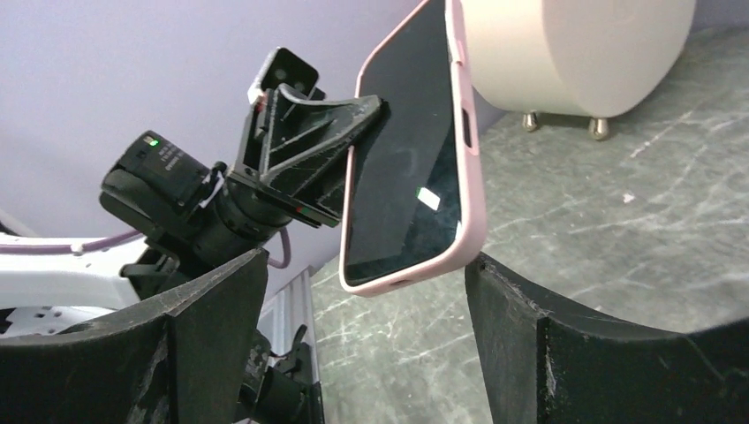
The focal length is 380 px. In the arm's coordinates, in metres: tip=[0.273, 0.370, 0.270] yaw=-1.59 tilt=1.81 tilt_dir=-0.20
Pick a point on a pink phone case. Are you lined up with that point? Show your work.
Pink phone case: at (464, 251)
Going straight down, the gripper lands at: (377, 269)
Gap right in the image ≈ 0.036 m
Gap up in the image ≈ -0.017 m (as if seen from straight overhead; perspective puts the point's pixel above the landing spot)
Image right, in the arm's axes = (cos(yaw), sin(yaw)) = (cos(-1.59), sin(-1.59)) = (-0.019, -1.000)
Image up, in the arm's axes = (-sin(yaw), cos(yaw)) = (1.000, -0.019)
Move = gap right × image right + gap up × image up = 0.036 × (-0.019, -1.000) + (-0.017) × (1.000, -0.019) = (-0.018, -0.036) m
Goal = tip + move = (0.273, 0.370) + (-0.018, -0.036) = (0.255, 0.334) m
Length of the move = √((-0.018)² + (-0.036)²) = 0.040 m
Lined up (within 0.02 m)? 0.040 ≥ 0.02, so no
